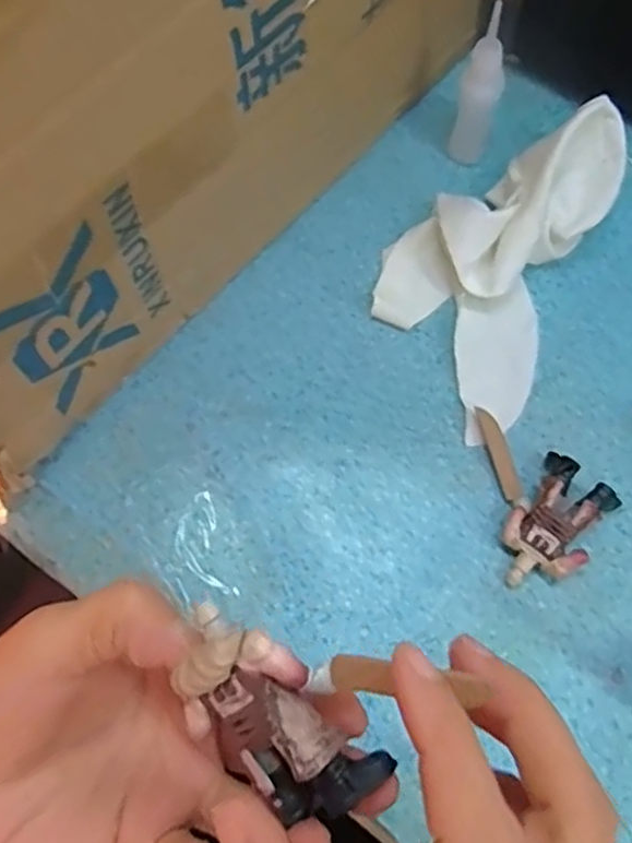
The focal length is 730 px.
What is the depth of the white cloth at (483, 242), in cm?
35.9
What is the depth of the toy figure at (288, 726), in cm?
17.8
